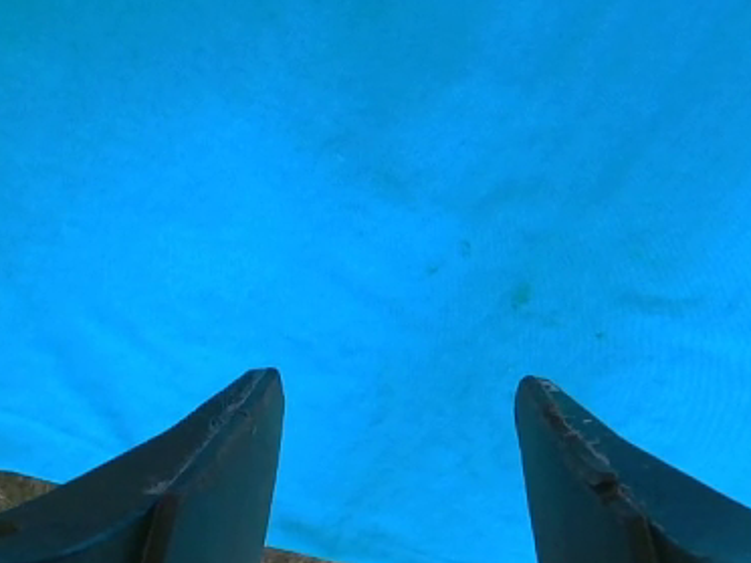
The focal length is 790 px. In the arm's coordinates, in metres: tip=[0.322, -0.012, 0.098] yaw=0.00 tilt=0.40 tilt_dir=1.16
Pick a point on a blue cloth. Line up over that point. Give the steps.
Blue cloth: pixel (402, 101)
Going straight down, the gripper lands at: (352, 211)
Offset right in the picture ≈ 0.014 m
Offset up in the picture ≈ 0.031 m
Picture right, in the arm's axes = (cos(yaw), sin(yaw)) = (cos(0.00), sin(0.00)) = (1.000, 0.000)
Picture up, in the arm's axes = (-sin(yaw), cos(yaw)) = (0.000, 1.000)
Move = offset right × picture right + offset up × picture up = 0.014 × (1.000, 0.000) + 0.031 × (0.000, 1.000) = (0.014, 0.031) m
New position = tip + move = (0.322, -0.012) + (0.014, 0.031) = (0.336, 0.019) m
Distance to move = √(0.014² + 0.031²) = 0.034 m
Lined up before moving (within 0.02 m)? 0.034 ≥ 0.02, so no
